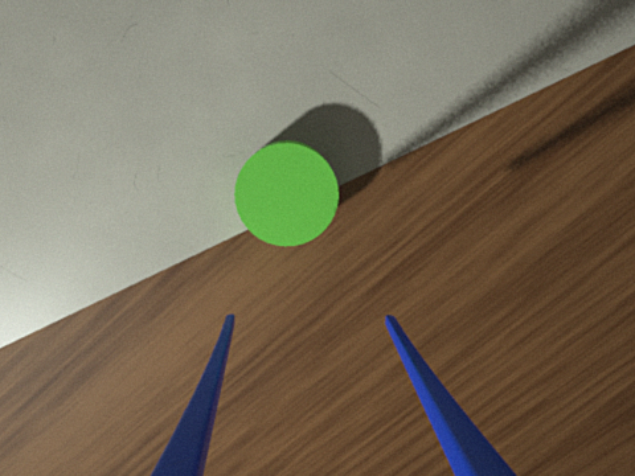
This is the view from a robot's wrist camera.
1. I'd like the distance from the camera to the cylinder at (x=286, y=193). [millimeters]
185
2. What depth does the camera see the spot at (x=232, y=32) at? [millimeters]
191
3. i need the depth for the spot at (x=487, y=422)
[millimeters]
242
